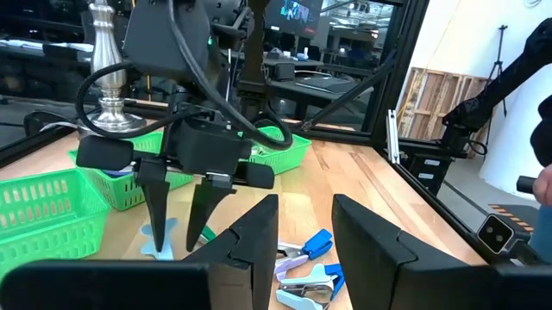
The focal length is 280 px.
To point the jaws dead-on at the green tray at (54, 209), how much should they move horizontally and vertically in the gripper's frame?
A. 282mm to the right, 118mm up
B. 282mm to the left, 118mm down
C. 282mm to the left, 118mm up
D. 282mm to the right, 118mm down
B
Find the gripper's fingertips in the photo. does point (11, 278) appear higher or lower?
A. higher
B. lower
B
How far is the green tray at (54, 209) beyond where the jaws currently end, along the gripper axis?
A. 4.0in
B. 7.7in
B
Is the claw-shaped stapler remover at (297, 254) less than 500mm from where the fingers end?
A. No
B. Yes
B
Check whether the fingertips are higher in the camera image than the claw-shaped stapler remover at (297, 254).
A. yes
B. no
A
